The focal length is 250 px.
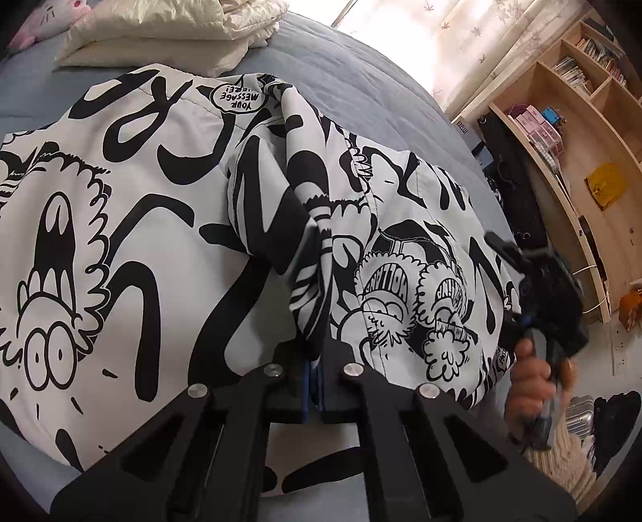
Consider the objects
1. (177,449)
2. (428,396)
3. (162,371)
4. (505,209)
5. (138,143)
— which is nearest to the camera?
(177,449)

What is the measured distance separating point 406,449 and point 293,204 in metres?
0.103

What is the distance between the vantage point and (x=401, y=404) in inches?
2.77

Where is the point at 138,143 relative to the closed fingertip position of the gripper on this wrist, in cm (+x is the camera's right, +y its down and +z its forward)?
(-13.2, -11.9, 0.5)

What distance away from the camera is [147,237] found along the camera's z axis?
11.7 cm

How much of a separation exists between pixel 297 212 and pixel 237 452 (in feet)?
0.309

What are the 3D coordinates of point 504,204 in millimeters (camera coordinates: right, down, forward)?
(1033, -289, 1046)

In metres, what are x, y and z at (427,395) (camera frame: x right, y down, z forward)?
(0.038, 0.047, 0.069)

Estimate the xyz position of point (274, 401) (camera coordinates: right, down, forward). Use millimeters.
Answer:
(-14, 49, 73)

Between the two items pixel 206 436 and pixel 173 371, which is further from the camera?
pixel 173 371

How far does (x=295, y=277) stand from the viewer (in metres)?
0.108

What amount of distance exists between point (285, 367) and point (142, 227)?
0.361ft

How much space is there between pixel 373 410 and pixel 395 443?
14 millimetres

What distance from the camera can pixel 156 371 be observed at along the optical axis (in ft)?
0.311

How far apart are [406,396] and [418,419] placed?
0.034ft

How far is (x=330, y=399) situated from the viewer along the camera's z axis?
7.6cm

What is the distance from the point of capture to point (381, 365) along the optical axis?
0.139 m

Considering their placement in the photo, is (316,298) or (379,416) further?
(316,298)

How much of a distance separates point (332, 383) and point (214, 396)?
0.043 meters

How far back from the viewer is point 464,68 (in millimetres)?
963

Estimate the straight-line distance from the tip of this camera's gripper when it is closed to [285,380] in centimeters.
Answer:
5.0

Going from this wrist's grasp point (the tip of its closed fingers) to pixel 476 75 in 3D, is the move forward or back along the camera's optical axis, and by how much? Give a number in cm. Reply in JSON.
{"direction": "forward", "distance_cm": 84.5}

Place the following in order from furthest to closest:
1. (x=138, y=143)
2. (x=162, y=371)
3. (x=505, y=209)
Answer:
(x=505, y=209)
(x=138, y=143)
(x=162, y=371)

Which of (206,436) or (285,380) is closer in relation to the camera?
(206,436)

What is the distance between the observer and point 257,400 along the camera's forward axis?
0.068 meters

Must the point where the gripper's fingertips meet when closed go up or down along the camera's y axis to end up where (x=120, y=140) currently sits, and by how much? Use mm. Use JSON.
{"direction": "up", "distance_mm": 123}

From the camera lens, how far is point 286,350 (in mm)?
101
